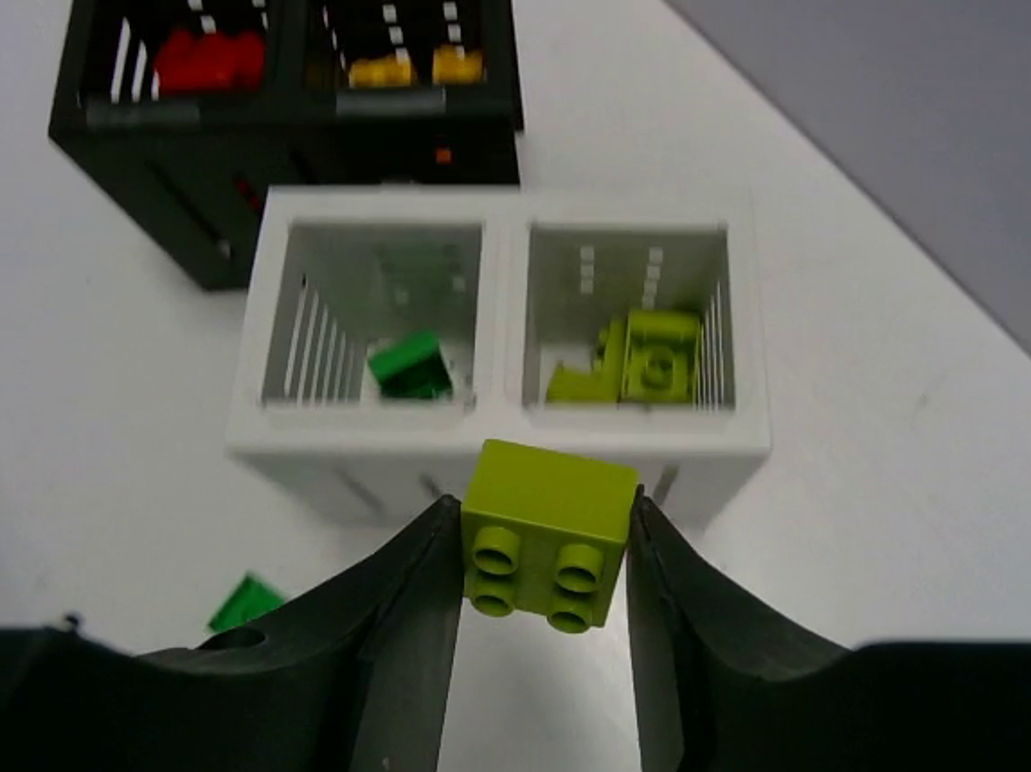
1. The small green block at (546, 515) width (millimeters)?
30
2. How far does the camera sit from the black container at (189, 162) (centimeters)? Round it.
30
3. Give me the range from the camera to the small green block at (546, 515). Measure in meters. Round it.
0.13
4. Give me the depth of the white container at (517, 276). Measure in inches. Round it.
10
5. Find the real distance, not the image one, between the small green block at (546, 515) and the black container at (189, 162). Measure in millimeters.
267
